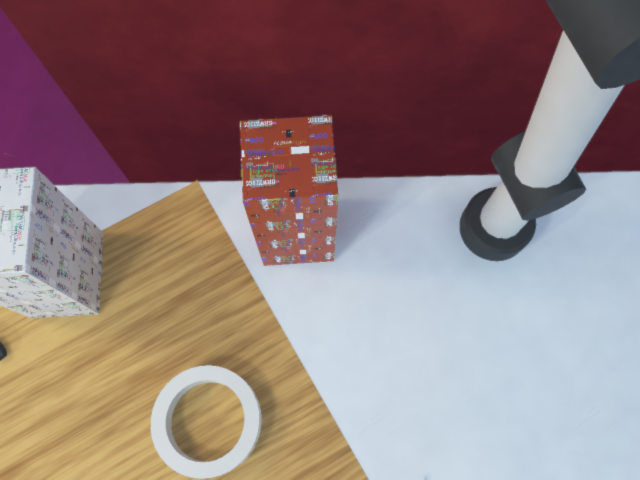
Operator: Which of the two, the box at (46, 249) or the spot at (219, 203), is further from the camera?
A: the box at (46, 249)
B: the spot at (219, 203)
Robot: B
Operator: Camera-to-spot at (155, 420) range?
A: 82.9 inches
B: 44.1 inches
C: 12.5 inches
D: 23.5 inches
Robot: D
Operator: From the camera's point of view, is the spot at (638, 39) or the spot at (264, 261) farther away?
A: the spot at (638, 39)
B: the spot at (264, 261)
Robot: B
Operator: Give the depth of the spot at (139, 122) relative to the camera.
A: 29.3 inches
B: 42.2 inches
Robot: B
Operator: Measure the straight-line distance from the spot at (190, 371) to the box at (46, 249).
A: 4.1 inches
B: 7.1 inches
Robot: B
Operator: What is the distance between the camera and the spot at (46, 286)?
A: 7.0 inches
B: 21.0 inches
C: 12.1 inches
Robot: B
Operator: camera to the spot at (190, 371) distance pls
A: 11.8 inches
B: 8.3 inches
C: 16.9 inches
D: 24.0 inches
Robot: D
